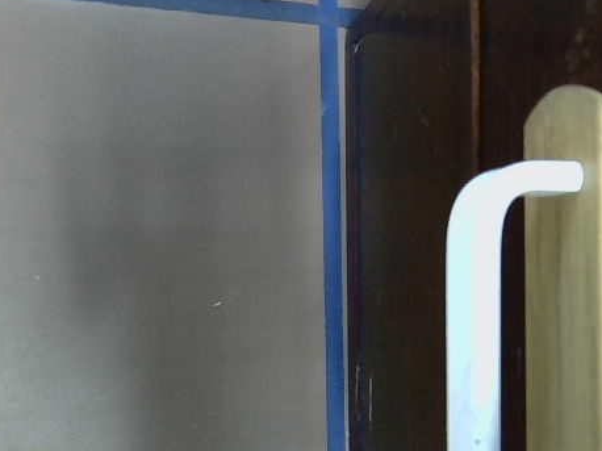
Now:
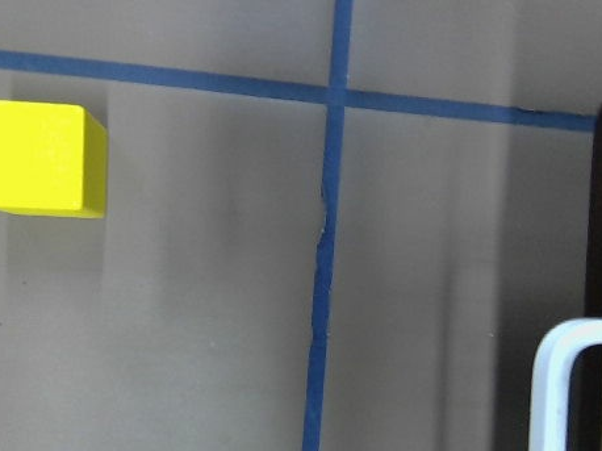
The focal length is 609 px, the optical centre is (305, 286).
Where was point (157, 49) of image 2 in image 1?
out of view
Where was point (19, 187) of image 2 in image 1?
out of view
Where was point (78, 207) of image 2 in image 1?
out of view
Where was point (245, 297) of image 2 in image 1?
out of view
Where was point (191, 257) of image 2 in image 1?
out of view
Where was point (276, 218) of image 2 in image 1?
out of view
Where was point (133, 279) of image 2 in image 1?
out of view
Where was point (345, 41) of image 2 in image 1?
out of view
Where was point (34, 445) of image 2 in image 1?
out of view
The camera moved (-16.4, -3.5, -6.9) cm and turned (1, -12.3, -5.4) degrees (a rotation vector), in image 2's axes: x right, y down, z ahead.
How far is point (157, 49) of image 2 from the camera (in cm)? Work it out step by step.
In image 1: out of view, so can't triangulate
Depth ≈ 33.4 cm
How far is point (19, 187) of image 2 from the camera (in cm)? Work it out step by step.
In image 1: out of view, so can't triangulate
Depth ≈ 28.3 cm
